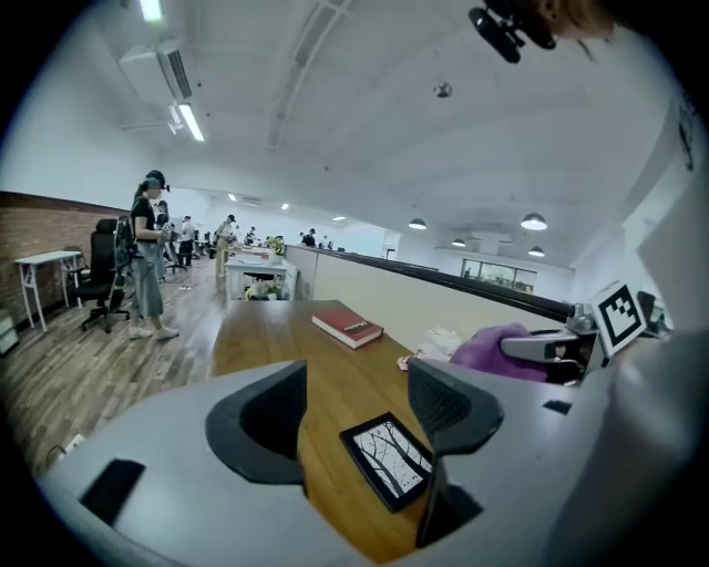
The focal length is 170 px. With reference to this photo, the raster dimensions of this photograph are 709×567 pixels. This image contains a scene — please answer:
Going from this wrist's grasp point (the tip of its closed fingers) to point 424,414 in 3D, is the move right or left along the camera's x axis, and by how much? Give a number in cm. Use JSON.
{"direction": "right", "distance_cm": 2.7}

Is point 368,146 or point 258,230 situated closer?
point 368,146

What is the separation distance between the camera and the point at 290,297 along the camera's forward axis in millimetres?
1457

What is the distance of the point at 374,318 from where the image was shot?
720mm

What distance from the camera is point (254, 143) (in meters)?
2.872

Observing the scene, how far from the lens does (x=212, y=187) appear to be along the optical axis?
297.6 cm

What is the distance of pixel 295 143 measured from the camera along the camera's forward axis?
124.25 inches

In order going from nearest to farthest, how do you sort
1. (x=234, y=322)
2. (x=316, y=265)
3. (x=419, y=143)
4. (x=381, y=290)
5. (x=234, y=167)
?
(x=234, y=322)
(x=381, y=290)
(x=316, y=265)
(x=419, y=143)
(x=234, y=167)

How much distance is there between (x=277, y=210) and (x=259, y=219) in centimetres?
59.5

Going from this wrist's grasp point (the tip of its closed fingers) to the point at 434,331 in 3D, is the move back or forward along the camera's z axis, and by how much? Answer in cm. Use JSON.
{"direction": "forward", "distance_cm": 24.1}

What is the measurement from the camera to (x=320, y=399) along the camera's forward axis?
0.300 m

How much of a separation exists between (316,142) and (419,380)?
4.532 m

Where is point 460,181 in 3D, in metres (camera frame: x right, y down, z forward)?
(2.574, -2.463, 3.395)

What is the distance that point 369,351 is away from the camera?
0.516 meters

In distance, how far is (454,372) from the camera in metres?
0.065

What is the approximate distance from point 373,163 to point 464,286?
14.497 feet

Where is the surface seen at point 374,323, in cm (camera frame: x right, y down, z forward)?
(7.3, 18.0, 65.9)

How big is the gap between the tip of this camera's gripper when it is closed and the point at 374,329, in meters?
0.523

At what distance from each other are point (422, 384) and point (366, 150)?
14.326ft

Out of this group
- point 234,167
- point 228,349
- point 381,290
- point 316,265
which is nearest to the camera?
point 228,349

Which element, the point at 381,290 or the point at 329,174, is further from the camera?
the point at 329,174

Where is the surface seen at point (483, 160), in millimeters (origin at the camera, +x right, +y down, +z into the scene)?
(2537, -2405, 2414)

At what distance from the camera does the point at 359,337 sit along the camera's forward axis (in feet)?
1.760

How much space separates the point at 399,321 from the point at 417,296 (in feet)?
0.409

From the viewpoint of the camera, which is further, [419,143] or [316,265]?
[419,143]

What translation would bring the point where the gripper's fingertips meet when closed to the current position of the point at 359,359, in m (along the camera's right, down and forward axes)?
(0.000, 0.186, 0.359)

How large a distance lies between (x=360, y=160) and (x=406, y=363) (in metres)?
4.584
